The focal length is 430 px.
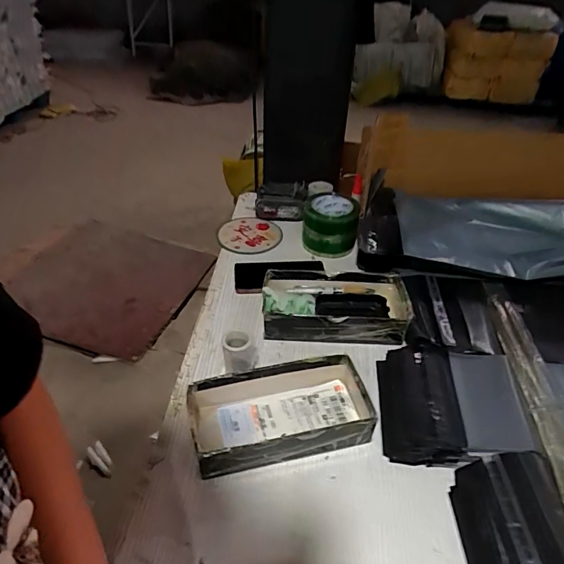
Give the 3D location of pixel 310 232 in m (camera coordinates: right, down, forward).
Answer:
(0.055, -0.095, 0.828)

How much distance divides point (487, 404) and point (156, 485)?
0.420 meters

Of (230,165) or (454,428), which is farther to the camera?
(230,165)

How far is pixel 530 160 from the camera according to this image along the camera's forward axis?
102.5 cm

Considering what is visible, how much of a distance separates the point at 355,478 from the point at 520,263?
1.781 feet

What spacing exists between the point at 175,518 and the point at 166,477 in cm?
4.6

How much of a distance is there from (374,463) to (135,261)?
1.862 meters

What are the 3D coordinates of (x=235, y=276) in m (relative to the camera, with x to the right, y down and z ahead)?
(-0.083, -0.009, 0.766)

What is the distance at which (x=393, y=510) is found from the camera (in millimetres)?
470

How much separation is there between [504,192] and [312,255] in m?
0.623

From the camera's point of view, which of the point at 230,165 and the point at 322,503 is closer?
the point at 322,503

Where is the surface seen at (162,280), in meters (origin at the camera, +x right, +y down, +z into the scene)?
(-0.566, -0.007, 2.033)

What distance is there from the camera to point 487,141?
1052 mm

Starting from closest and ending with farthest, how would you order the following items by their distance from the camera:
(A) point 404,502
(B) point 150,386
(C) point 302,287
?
1. (A) point 404,502
2. (C) point 302,287
3. (B) point 150,386

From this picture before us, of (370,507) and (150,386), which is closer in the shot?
(370,507)

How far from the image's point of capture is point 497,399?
1.836 feet

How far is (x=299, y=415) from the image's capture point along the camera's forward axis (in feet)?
1.818

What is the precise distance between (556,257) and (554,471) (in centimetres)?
41.8

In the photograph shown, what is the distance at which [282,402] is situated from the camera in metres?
0.566

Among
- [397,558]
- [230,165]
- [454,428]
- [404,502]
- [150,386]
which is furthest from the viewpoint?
[230,165]

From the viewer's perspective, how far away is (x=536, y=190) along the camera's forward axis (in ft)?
3.601

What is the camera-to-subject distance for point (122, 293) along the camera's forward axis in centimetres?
196.8

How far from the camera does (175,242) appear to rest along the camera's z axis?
7.659 feet
